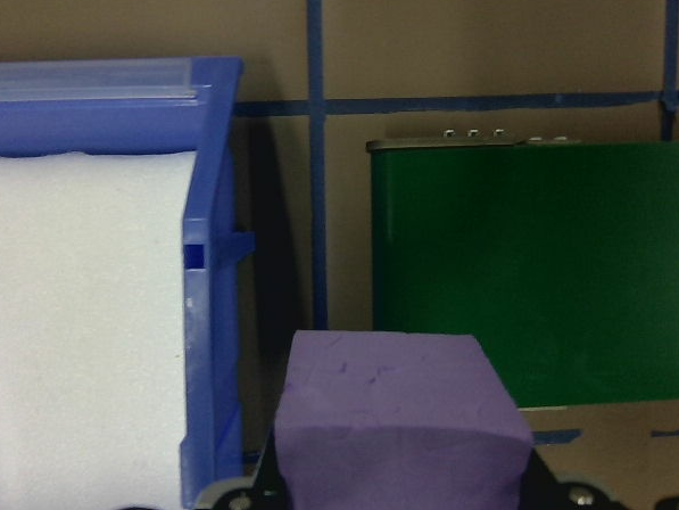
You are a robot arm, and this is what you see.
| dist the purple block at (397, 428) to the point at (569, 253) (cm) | 20.6 |
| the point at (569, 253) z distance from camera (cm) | 29.6 |
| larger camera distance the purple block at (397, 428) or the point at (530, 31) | point at (530, 31) |
